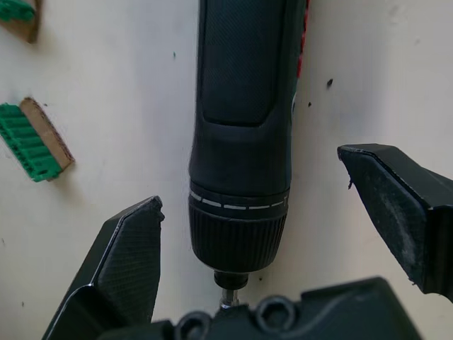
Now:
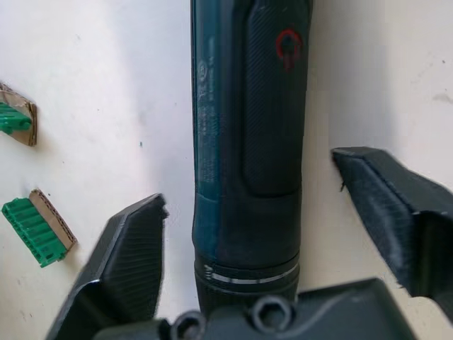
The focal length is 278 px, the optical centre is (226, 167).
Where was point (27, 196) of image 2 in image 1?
[18, 104]
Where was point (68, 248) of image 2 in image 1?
[63, 168]
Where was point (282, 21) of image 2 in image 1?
out of view
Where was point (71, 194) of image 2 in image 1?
[74, 106]
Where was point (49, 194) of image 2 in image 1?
[45, 104]
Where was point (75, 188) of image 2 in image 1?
[80, 100]
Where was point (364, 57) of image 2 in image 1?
out of view
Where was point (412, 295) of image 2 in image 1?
on the gripper
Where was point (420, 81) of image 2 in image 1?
out of view
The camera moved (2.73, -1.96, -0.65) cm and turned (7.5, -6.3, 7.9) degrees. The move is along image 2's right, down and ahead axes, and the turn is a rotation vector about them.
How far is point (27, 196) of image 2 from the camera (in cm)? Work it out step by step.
Same point in image 1: (18, 104)
Lens distortion: small
Without the rotation = (18, 104) rotated by (-7.5, 6.3, -7.9) degrees = (61, 169)
Parallax in x = 61 − 27 = 34 px
Pixels from centre = 61 − 226 = -165 px
Depth = (focal length × move right − pixels from centre × move ahead) ÷ parallax = (278 × 2.73 − (-165) × (-0.65)) ÷ 34 = (758.94 − 107.25) ÷ 34 = 651.69 ÷ 34 = 19.2 cm
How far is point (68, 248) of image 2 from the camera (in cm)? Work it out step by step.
Same point in image 1: (63, 168)
Lens distortion: small
Without the rotation = (63, 168) rotated by (-7.5, 6.3, -7.9) degrees = (104, 223)
Parallax in x = 104 − 68 = 36 px
Pixels from centre = 104 − 226 = -122 px
Depth = (focal length × move right − pixels from centre × move ahead) ÷ parallax = (278 × 2.73 − (-122) × (-0.65)) ÷ 36 = (758.94 − 79.3) ÷ 36 = 679.64 ÷ 36 = 18.9 cm
